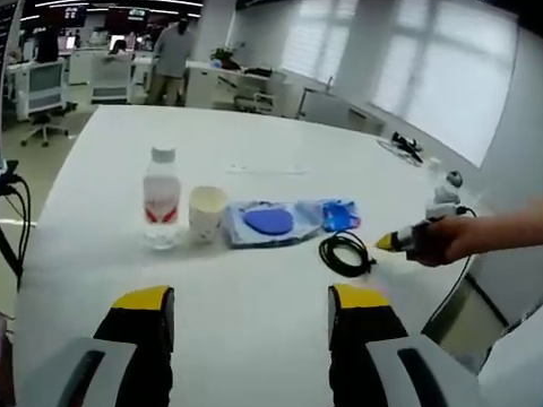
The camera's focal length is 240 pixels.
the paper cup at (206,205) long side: 94 mm
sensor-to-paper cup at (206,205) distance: 382 mm
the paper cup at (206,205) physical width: 55 mm
